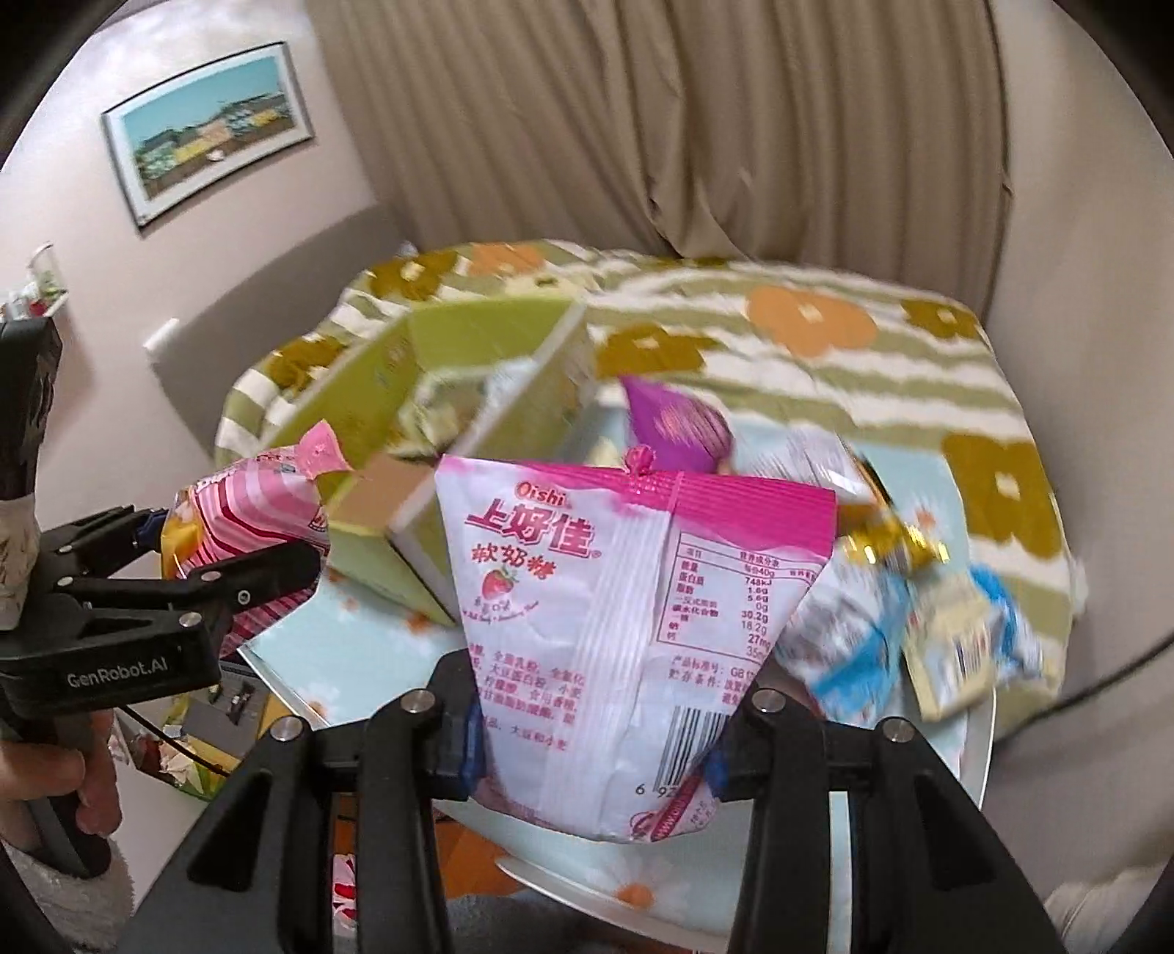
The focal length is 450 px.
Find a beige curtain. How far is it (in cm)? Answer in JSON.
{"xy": [660, 125], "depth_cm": 86.3}
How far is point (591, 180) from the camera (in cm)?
108.5
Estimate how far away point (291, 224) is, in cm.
103.9
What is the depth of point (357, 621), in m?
0.331
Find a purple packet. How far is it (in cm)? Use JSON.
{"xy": [675, 425], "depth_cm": 30.9}
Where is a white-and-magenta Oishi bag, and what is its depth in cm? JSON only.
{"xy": [637, 622], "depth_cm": 8.0}
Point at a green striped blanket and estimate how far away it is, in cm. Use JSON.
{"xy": [808, 331], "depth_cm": 75.7}
